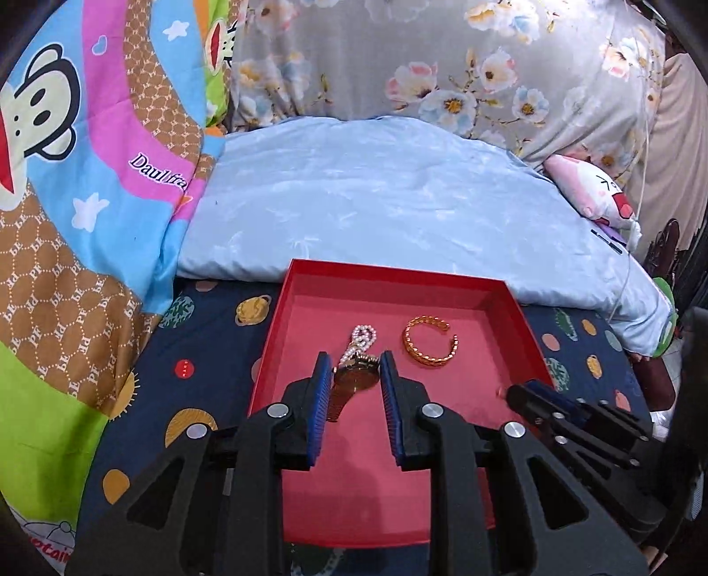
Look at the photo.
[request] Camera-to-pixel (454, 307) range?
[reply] Close to 11.9 inches.
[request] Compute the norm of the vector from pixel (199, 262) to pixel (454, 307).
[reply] ~11.7 inches
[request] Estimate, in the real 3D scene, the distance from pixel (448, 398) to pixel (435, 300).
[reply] About 4.5 inches, straight-line.
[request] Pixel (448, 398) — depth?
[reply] Looks like 8.6 inches.
